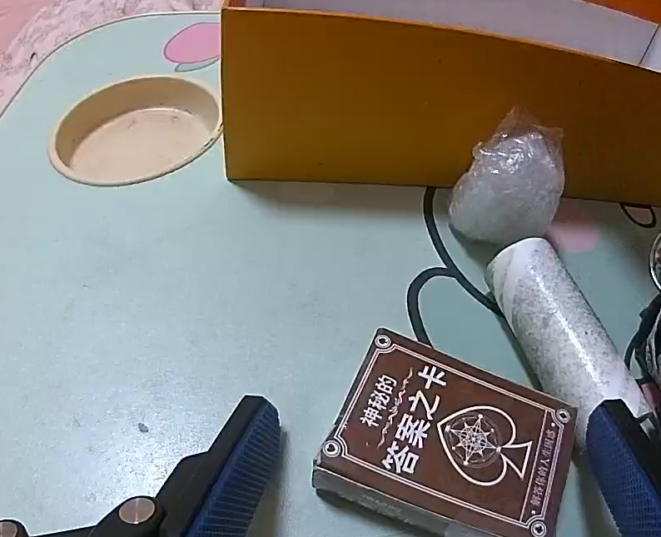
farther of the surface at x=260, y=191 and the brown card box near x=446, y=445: surface at x=260, y=191
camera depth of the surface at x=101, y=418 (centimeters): 12.3
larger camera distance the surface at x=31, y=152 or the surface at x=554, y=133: surface at x=31, y=152
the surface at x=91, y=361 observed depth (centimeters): 13.4
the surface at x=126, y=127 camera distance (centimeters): 21.6
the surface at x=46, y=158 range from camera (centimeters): 18.8
